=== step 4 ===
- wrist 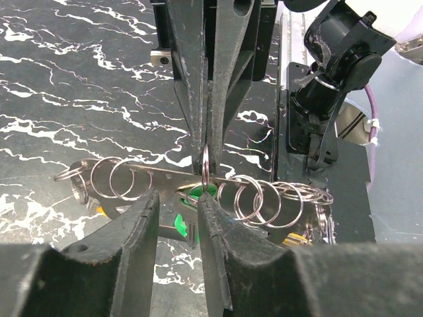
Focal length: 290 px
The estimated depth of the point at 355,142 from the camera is 0.438 metres.
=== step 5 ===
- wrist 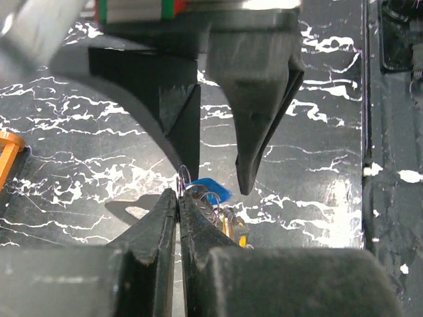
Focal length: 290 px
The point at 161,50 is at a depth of 0.128 metres.
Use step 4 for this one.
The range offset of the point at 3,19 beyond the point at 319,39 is 0.065 metres.
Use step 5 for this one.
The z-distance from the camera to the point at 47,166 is 0.368 metres.
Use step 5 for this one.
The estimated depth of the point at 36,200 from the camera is 0.345 metres.
